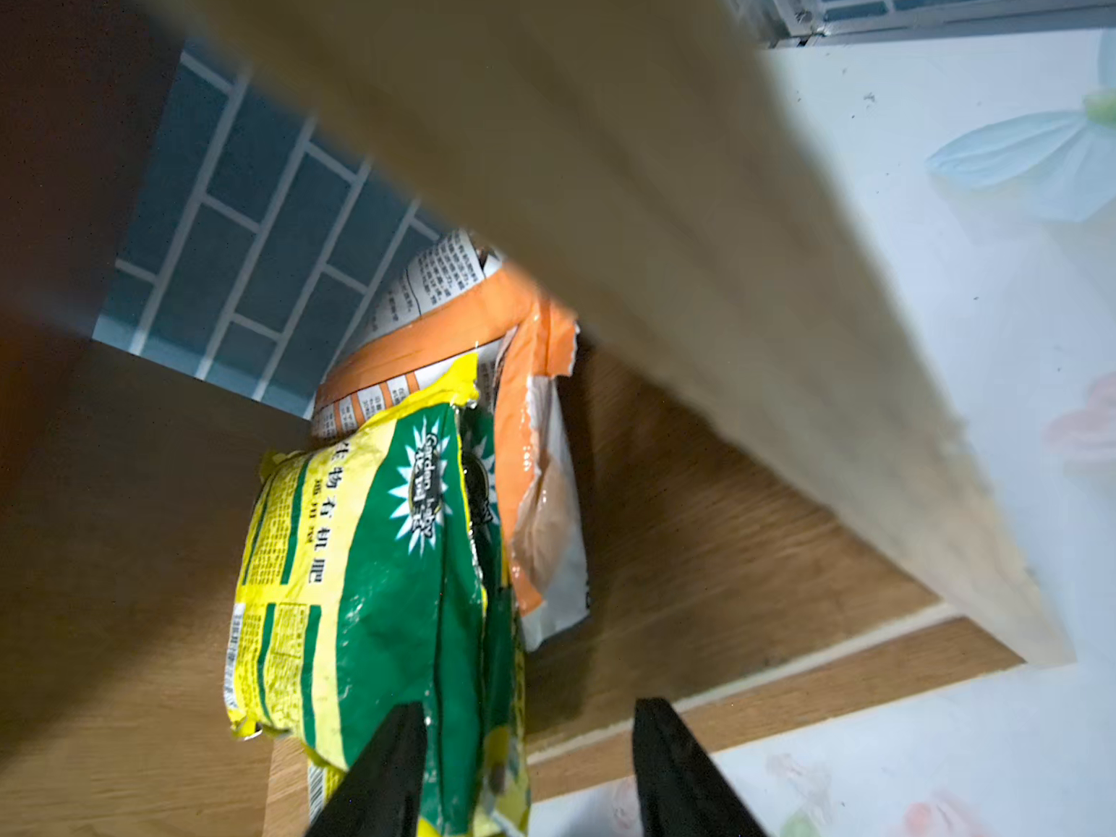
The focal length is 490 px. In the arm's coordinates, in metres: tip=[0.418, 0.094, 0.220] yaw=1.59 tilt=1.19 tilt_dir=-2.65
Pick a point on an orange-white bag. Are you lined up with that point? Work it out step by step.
Orange-white bag: at (466, 302)
Spot straight below the gripper: (870, 731)
Offset right in the image ≈ -0.011 m
Offset up in the image ≈ 0.103 m
Image right, in the arm's axes = (cos(yaw), sin(yaw)) = (cos(1.59), sin(1.59)) = (-0.019, 1.000)
Image up, in the arm's axes = (-sin(yaw), cos(yaw)) = (-1.000, -0.019)
Move = offset right · image right + offset up · image up = -0.011 · (-0.019, 1.000) + 0.103 · (-1.000, -0.019) = (-0.103, -0.013) m
Target = tip + move = (0.418, 0.094) + (-0.103, -0.013) = (0.315, 0.081) m
Distance to move = √((-0.103)² + (-0.013)²) = 0.104 m
Lined up (within 0.02 m)? 0.104 ≥ 0.02, so no
